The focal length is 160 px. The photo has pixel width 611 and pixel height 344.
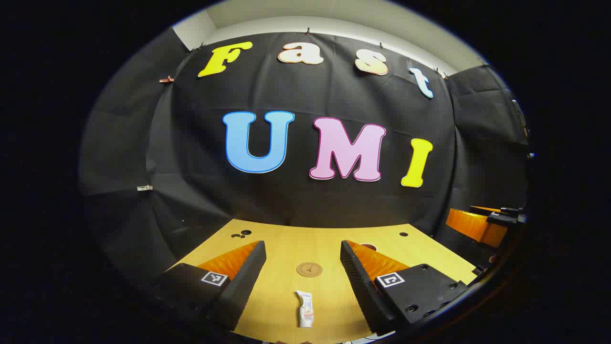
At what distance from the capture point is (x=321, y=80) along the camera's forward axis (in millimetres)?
590

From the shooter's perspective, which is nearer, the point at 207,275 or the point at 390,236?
the point at 207,275

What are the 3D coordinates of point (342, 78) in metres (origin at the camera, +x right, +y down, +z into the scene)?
(0.179, -0.540, 0.590)

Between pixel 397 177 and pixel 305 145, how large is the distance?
0.504m

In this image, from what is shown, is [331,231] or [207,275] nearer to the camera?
[207,275]

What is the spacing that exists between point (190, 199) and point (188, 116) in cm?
49.6

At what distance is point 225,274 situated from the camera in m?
0.076

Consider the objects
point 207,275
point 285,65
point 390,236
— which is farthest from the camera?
point 390,236

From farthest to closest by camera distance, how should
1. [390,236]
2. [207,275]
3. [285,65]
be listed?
[390,236] > [285,65] > [207,275]

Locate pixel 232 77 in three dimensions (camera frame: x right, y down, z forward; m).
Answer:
(-0.374, -0.573, 0.558)

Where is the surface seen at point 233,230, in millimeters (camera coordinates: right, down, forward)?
(-335, 287, 612)

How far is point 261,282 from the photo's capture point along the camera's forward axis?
1.093ft

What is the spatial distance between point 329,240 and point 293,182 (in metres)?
0.342

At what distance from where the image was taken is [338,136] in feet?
2.117

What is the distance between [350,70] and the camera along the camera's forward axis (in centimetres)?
58.1

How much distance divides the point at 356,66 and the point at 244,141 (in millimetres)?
724

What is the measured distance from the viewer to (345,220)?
742 mm

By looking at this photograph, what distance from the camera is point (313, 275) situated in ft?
1.294

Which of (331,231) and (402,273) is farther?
(331,231)

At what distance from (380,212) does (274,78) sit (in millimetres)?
940

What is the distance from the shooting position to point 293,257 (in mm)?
487

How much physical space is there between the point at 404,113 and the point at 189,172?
46.19 inches

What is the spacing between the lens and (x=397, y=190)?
70.3 centimetres
